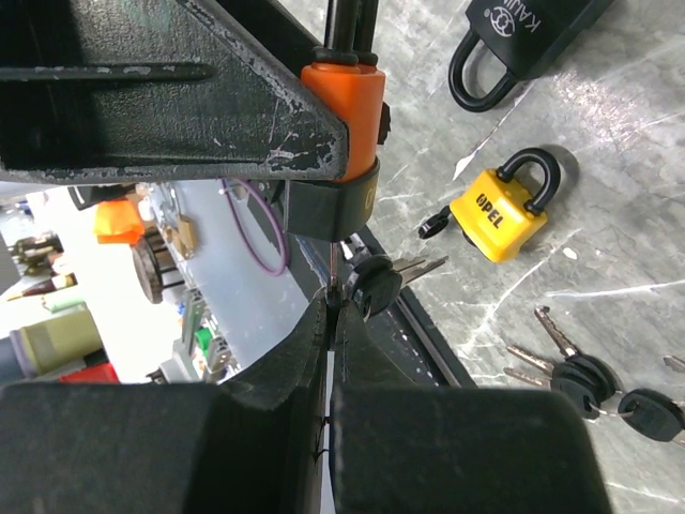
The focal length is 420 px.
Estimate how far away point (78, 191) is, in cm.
178.1
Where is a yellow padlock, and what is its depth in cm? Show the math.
Location: (498, 214)
Edge pixels: (474, 182), (526, 241)
Span in pixels = sqrt((526 - 474)**2 + (241 - 182)**2) = 79 px
True span ~ 4.5 cm
Depth = focal length * true span / span in pixels = 420 * 4.5 / 79 = 23.9 cm
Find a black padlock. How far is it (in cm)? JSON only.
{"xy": [527, 32], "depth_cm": 19.9}
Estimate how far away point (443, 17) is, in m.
0.259
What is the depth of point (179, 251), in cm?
85.4
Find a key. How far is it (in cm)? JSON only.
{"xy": [657, 418], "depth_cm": 22.3}
